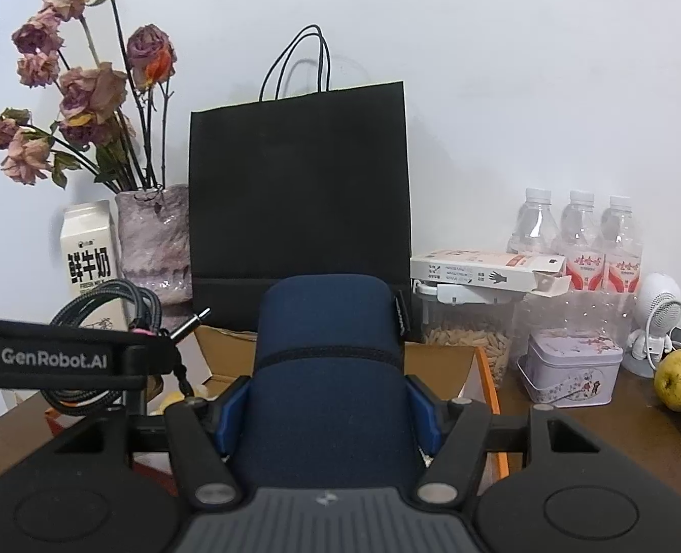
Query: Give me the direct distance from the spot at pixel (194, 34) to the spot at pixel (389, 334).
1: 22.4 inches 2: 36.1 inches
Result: 1
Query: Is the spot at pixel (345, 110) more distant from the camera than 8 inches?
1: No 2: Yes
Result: 2
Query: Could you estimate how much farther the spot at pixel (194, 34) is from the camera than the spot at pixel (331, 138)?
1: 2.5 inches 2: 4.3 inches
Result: 2
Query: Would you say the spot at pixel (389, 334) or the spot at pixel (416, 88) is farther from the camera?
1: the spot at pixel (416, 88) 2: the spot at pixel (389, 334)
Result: 1
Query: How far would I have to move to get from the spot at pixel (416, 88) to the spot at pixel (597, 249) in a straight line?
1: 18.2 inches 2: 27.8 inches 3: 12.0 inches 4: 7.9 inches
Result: 3
